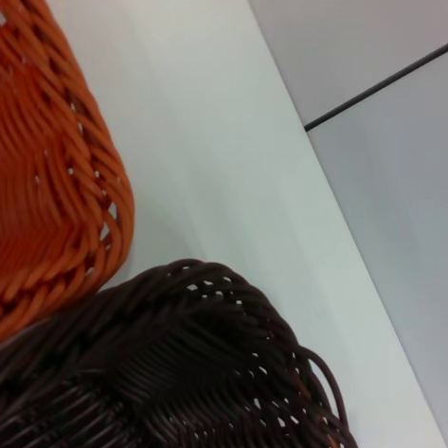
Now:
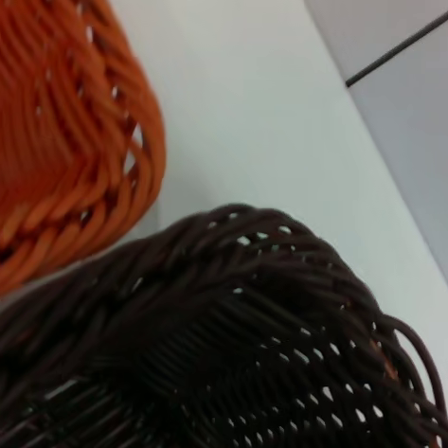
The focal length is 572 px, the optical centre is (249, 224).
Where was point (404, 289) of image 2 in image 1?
[345, 311]
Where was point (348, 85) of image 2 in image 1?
[306, 130]
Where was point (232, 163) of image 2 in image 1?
[198, 200]
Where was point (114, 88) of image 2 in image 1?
[96, 171]
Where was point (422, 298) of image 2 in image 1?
[361, 319]
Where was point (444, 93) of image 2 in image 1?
[385, 146]
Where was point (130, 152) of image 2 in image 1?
[105, 223]
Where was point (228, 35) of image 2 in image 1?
[201, 86]
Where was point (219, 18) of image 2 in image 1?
[194, 71]
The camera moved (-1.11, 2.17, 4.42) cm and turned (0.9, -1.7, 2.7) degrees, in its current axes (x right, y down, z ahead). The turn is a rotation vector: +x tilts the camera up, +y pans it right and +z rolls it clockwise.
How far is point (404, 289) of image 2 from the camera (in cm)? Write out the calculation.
Match in image 1: (345, 311)
Lens distortion: small
Corrected for the turn = (345, 311) rotated by (-0.9, 1.7, -2.7) degrees = (367, 316)
Disparity in x = 367 − 404 = -37 px
Pixels from centre = 367 − 249 = 118 px
Depth = (focal length × move right − pixels from centre × move ahead) ÷ disparity = (572 × (-1.11) − 118 × 4.42) ÷ (-37) = (-634.92 − 521.56) ÷ (-37) = -1156.48 ÷ (-37) = 31.3 cm
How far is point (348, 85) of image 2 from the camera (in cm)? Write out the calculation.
Match in image 1: (306, 130)
Lens distortion: small
Corrected for the turn = (306, 130) rotated by (-0.9, 1.7, -2.7) degrees = (319, 136)
Disparity in y = 136 − 85 = 51 px
Pixels from centre = 136 − 224 = -88 px
Depth = (focal length × move down − pixels from centre × move ahead) ÷ disparity = (572 × 2.17 − (-88) × 4.42) ÷ 51 = (1241.24 − (-388.96)) ÷ 51 = 1630.2 ÷ 51 = 32.0 cm
